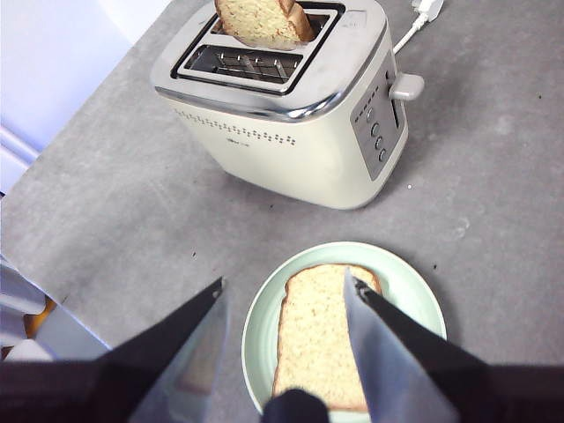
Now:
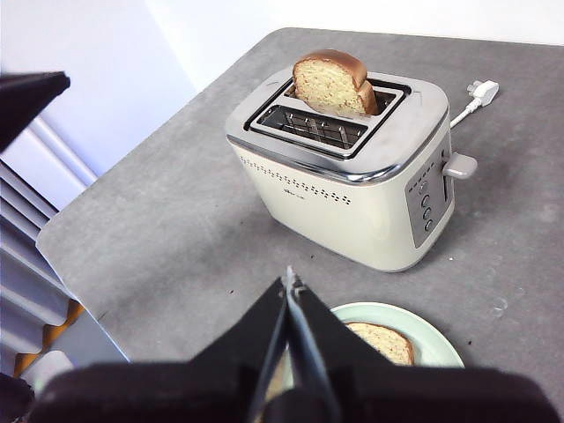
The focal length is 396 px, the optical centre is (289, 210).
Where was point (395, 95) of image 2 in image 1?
[329, 16]
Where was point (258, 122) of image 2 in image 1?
[186, 67]
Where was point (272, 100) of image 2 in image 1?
[198, 39]
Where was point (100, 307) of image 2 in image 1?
[61, 290]
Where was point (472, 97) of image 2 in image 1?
[418, 13]
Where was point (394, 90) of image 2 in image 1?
[327, 10]
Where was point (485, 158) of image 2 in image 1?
[435, 77]
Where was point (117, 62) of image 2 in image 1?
[39, 26]
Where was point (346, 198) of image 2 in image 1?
[291, 138]
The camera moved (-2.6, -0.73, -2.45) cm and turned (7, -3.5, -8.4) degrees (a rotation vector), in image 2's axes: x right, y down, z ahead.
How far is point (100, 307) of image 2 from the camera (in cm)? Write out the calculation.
Match in image 1: (61, 290)
Lens distortion: small
Corrected for the turn = (61, 290) rotated by (-7, 3.5, 8.4) degrees = (74, 305)
Shift in x = 74 - 100 = -26 px
Pixels from centre = 74 - 289 = -215 px
Depth = (focal length * move right - pixels from centre * move ahead) / shift = (396 * (-2.6) - (-215) * (-2.45)) / (-26) = (-1029.6 - 526.75) / (-26) = -1556.35 / (-26) = 59.9 cm
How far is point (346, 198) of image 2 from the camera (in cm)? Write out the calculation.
Match in image 1: (291, 138)
Lens distortion: small
Corrected for the turn = (291, 138) rotated by (-7, 3.5, 8.4) degrees = (322, 190)
Shift in x = 322 - 346 = -24 px
Pixels from centre = 322 - 289 = 33 px
Depth = (focal length * move right - pixels from centre * move ahead) / shift = (396 * (-2.6) - 33 * (-2.45)) / (-24) = (-1029.6 - (-80.85)) / (-24) = -948.75 / (-24) = 39.5 cm
